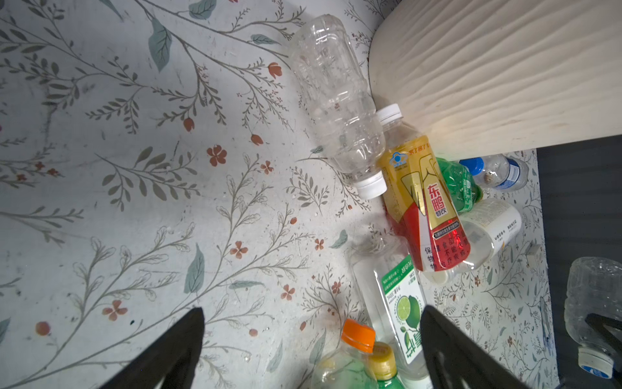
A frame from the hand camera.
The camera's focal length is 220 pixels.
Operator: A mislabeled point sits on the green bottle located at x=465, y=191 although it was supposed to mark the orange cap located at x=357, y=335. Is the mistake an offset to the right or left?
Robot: right
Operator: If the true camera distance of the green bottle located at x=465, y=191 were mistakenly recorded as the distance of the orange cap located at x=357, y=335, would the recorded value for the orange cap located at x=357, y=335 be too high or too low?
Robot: too high
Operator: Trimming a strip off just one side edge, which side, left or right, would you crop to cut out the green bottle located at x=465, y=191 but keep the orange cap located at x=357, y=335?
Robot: right
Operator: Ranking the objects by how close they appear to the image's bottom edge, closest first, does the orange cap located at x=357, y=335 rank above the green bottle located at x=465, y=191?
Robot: yes
